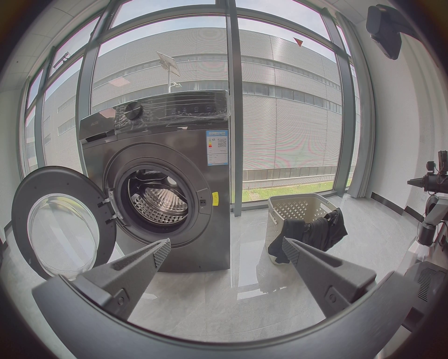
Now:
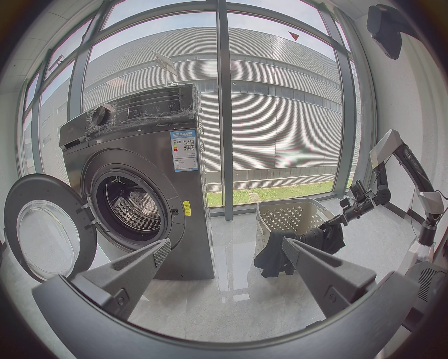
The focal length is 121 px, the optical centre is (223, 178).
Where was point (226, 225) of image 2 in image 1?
[235, 220]
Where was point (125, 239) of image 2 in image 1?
[147, 232]
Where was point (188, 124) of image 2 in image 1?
[221, 124]
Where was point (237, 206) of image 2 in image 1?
[245, 203]
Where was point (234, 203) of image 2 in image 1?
[242, 200]
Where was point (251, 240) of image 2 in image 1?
[259, 235]
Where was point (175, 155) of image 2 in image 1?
[209, 150]
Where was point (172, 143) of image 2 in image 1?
[207, 140]
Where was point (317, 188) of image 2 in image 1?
[317, 189]
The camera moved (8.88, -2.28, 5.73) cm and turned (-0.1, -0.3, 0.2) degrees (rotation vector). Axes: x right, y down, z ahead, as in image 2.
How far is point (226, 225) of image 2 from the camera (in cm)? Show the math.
Match in image 1: (235, 220)
Lens distortion: small
With the camera's turn undone = (235, 220) rotated by (0.1, 0.3, -0.2) degrees = (236, 220)
Disparity in x = 236 − 226 = 10 px
Pixels from centre = 236 − 223 = 13 px
Depth = (focal length × move right − pixels from centre × move ahead) ÷ disparity = (121 × 8.88 − 13 × 5.73) ÷ 10 = (1074.48 − 74.49) ÷ 10 = 999.99 ÷ 10 = 100.0 cm
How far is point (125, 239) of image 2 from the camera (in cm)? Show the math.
Match in image 1: (147, 232)
Lens distortion: too large to triangulate
Depth by eye ≈ 39.8 cm
